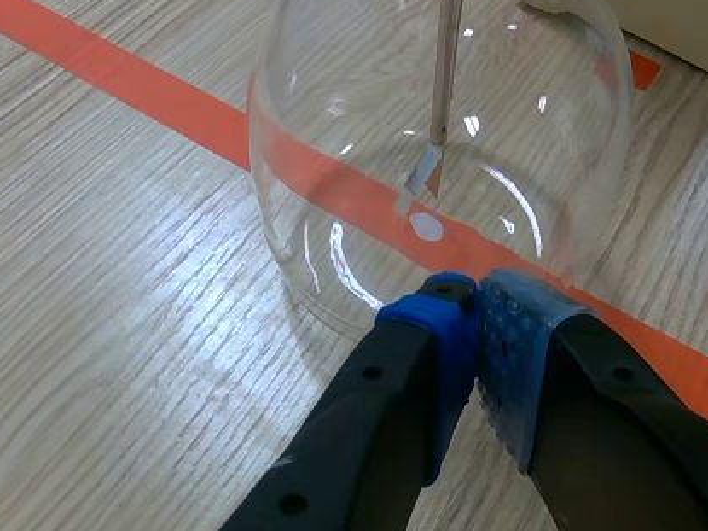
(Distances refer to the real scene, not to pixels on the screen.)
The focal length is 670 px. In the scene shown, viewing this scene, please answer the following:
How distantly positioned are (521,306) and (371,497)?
4.5 centimetres

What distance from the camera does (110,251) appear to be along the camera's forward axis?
206 mm

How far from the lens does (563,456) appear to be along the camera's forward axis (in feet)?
0.322

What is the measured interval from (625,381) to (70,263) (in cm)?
16.7

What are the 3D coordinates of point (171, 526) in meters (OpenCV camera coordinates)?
(-0.044, 0.063, 0.166)

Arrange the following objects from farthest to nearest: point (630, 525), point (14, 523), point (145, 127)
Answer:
point (145, 127) > point (14, 523) > point (630, 525)

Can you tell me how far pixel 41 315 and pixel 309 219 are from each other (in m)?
0.079

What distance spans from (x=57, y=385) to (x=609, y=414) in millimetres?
151

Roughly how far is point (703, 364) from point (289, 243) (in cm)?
12.7

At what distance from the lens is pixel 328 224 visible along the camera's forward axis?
0.672ft

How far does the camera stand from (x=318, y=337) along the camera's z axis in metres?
0.192

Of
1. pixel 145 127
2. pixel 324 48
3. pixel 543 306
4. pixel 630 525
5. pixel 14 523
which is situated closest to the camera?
pixel 630 525

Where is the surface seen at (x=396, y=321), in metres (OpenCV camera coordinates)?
(0.007, 0.009, 0.109)

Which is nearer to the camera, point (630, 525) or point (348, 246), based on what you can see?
point (630, 525)

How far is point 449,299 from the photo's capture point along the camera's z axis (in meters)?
0.116

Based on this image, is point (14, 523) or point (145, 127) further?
point (145, 127)

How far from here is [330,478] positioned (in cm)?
7.2

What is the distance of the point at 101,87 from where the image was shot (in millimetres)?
241

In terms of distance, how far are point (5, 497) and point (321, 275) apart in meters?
0.096

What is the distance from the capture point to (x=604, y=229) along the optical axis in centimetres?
21.3

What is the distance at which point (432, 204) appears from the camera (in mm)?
207

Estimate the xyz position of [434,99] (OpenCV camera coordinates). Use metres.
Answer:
(0.016, -0.032, 0.129)

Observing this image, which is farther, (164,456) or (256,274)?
(256,274)
